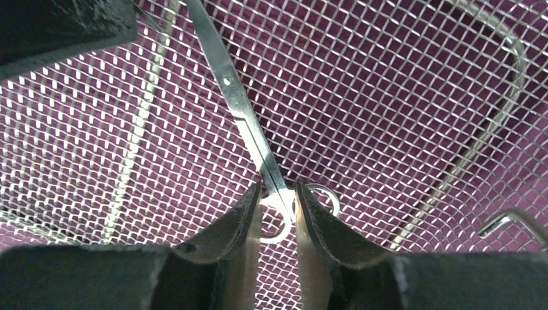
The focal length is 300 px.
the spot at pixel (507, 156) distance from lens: 13.9 cm.
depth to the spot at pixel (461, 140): 13.9 cm.
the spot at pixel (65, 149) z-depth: 16.3 cm.
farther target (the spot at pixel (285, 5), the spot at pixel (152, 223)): The spot at pixel (152, 223).
